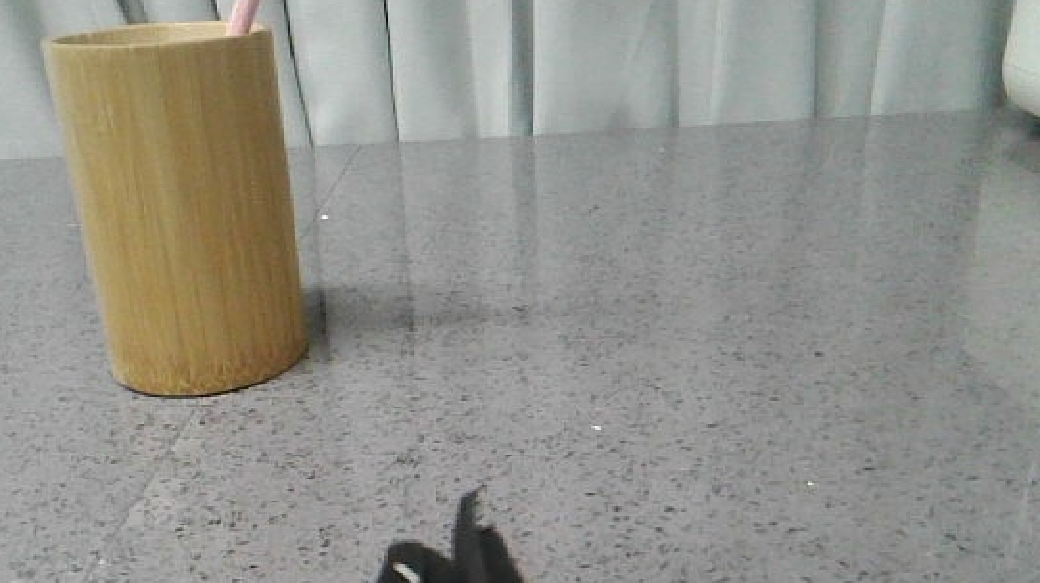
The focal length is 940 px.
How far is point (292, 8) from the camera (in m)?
0.727
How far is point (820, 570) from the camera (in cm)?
24.9
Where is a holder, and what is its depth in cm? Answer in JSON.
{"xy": [183, 208], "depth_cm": 33.4}
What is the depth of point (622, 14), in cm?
71.3
